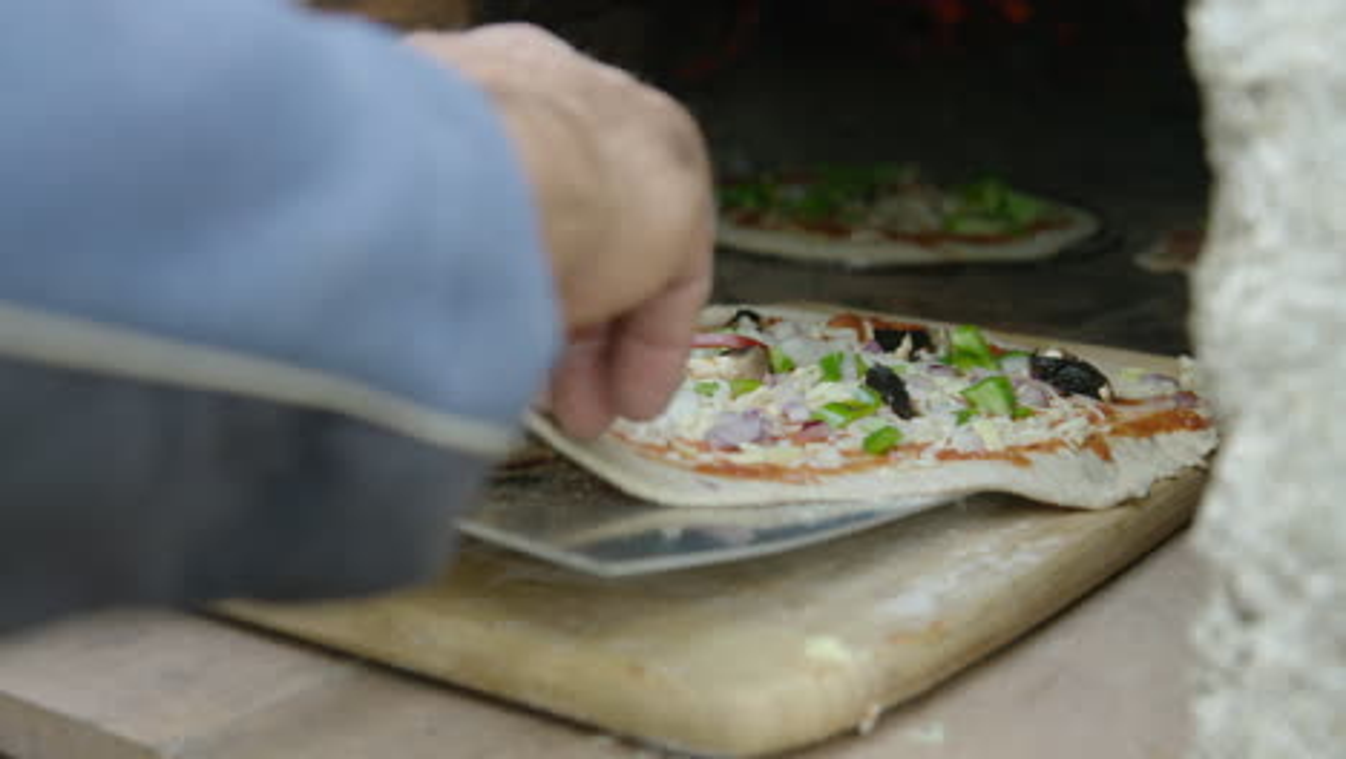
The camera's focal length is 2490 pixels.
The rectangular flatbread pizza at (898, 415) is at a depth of 1042 mm.
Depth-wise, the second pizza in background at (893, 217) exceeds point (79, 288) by 1334 mm.
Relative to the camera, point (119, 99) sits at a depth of 608 mm.
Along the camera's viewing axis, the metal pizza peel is 892 mm out.
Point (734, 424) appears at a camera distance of 1016 mm.
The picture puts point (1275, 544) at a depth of 698 mm.
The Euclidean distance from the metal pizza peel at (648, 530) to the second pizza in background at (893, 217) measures 1075 mm.
